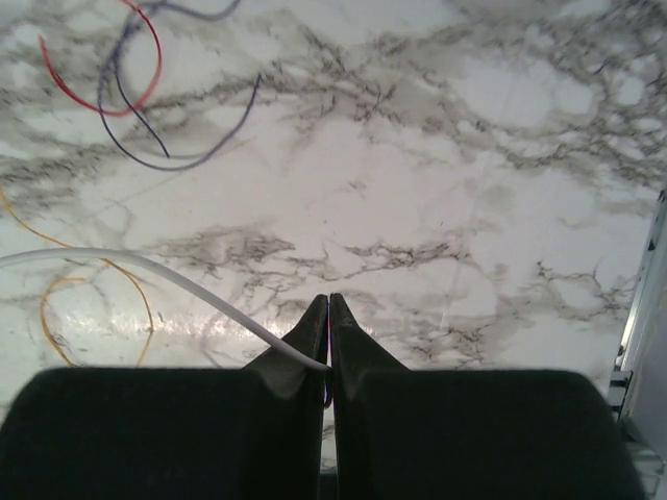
> Is the point at x=631, y=432 located more distant from the camera compared to the point at x=411, y=356?
yes
> i need the depth for the point at x=561, y=53
Give it in m. Answer in a sentence.
In camera coordinates, the point at x=561, y=53 has a depth of 0.298 m.
> depth of the point at x=519, y=138
Give it in m. Answer in a sentence.
The photo places the point at x=519, y=138 at a depth of 0.312 m.
> Could you estimate how far the point at x=364, y=218 is from the camera? Give it in m. Answer in a sentence.
The distance between the lens and the point at x=364, y=218 is 0.319 m.
> 0.1 m — is the point at x=203, y=250 closer than that to the camera?
no
> How far from the camera would you say the point at x=260, y=220 is? Give it in m. Answer in a sentence.
From the viewpoint of this photo, the point at x=260, y=220 is 0.312 m away.
> Work out how far the point at x=203, y=250 is from the point at x=519, y=138. Give it in m. Answer in a sentence.
The real-world distance between the point at x=203, y=250 and the point at x=519, y=138 is approximately 0.258 m.
